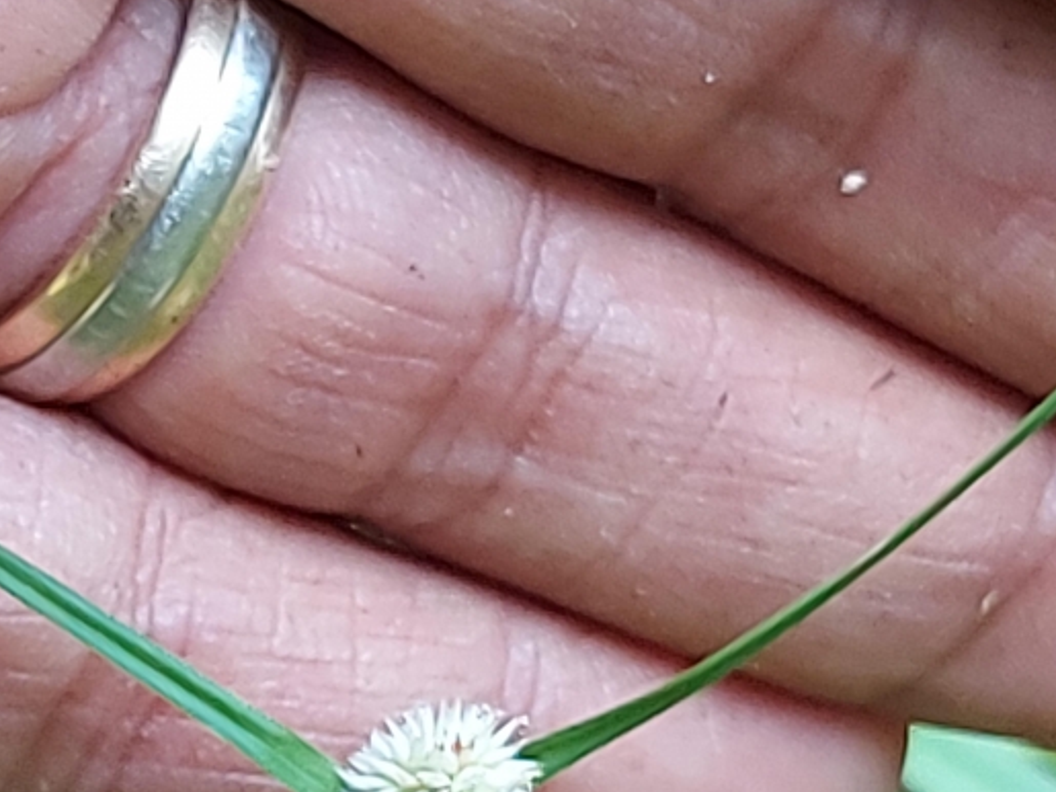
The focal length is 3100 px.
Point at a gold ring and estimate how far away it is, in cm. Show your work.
Location: (154, 208)
Opposite edges: (35, 401), (277, 15)
Size in the image = √((277 - 35)² + (401 - 15)²) = 456 px
Actual size ≈ 2.1 cm
Distance = focal length · actual size / size in the image = 3100 · 2.1 / 456 = 14.3 cm
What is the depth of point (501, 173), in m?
0.15
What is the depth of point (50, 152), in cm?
13.8
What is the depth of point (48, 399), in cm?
14.7
